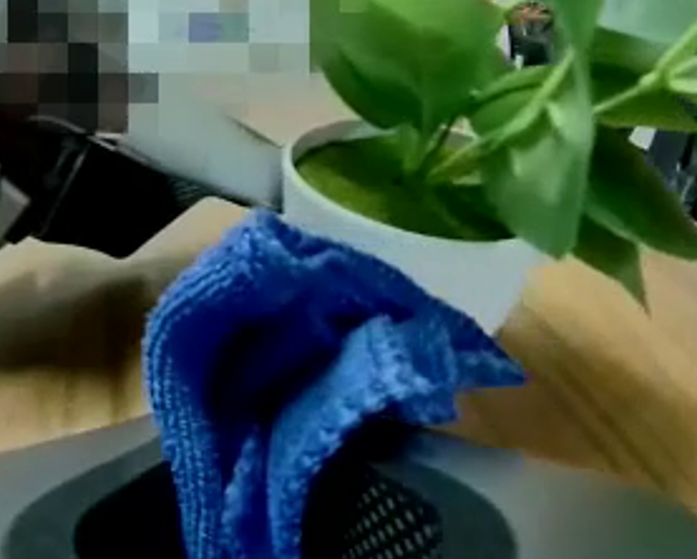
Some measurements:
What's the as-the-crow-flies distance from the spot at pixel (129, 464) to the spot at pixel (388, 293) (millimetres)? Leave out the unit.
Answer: 66
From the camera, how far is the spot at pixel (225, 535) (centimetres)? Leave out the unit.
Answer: 7.6
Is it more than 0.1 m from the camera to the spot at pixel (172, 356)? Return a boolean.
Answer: false
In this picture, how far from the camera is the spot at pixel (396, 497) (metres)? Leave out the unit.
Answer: 0.076
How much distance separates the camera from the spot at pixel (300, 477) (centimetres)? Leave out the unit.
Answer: 7.6
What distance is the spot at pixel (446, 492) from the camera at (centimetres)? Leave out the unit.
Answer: 7.2
